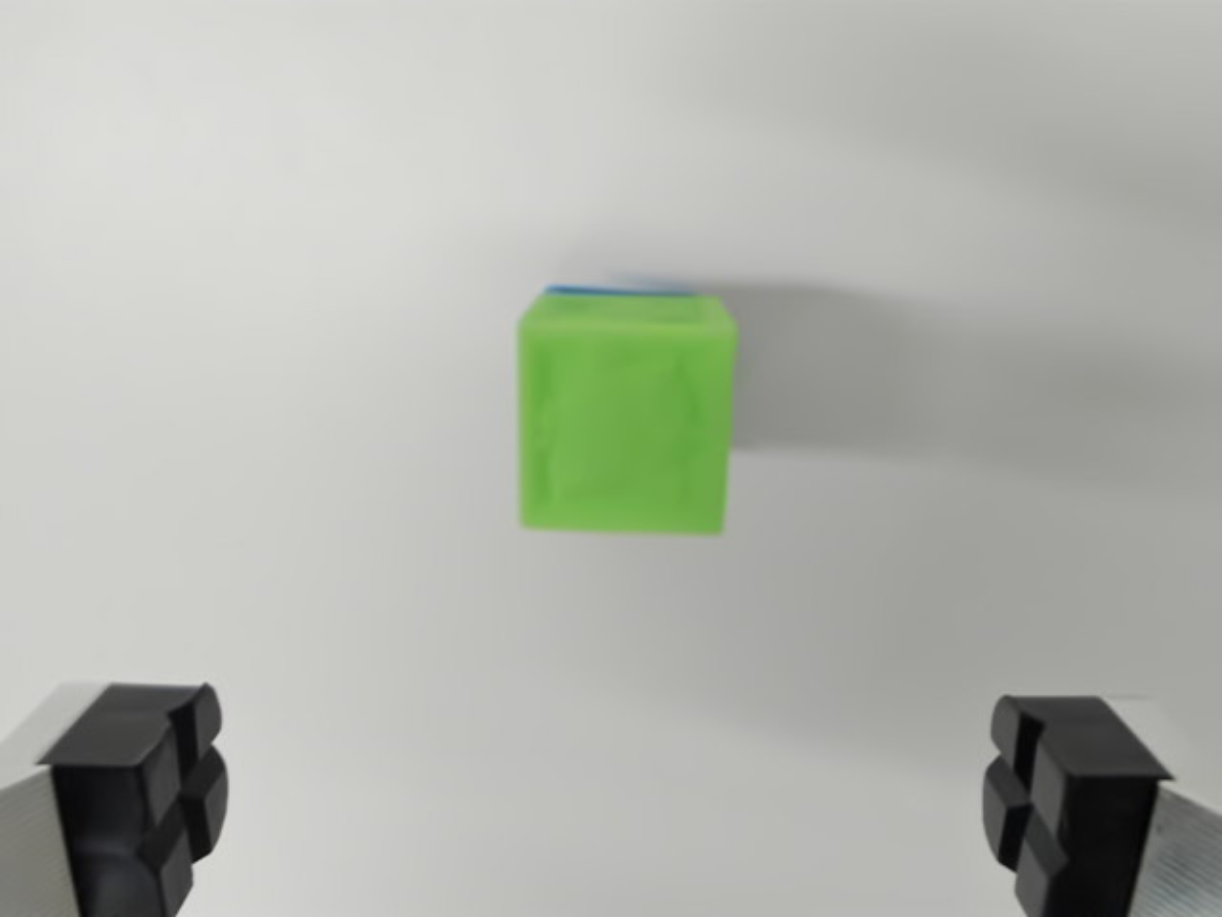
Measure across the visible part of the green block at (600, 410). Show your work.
Physical size ~ 5.3 cm
Edge pixels: (519, 408), (731, 415)
Apparent size = sqrt((731 - 519)**2 + (415 - 408)**2) = 212 px
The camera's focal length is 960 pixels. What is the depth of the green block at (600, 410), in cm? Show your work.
Distance from the camera = focal length * physical size / apparent size = 960 * 5.3 / 212 = 24.0 cm
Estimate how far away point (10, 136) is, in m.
0.325
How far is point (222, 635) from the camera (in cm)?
37.6
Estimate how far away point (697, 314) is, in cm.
26.4
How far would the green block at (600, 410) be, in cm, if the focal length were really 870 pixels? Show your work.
Distance from the camera = focal length * physical size / apparent size = 870 * 5.3 / 212 = 21.8 cm
